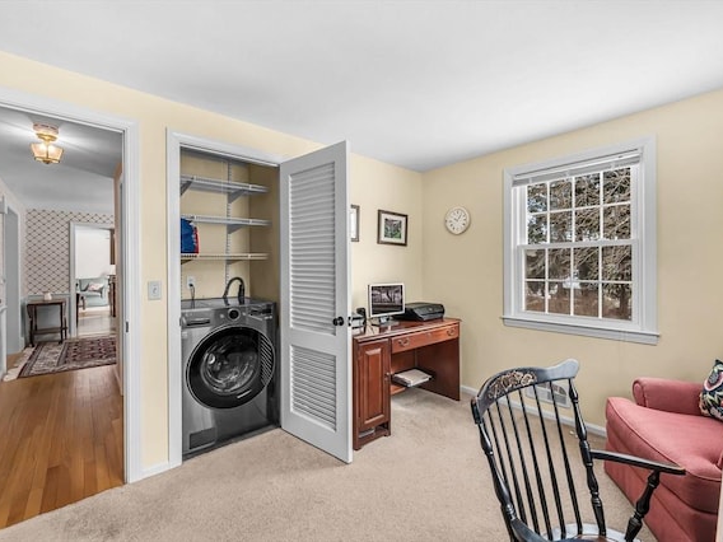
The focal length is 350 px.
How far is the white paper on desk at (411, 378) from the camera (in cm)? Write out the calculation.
Edges: (393, 382), (430, 374)
True size ≈ 37.0 cm
Apparent size = √((430 − 393)² + (382 − 374)²) = 38 px
Depth = focal length × true size / apparent size = 350 × 37.0 / 38 = 340.8 cm
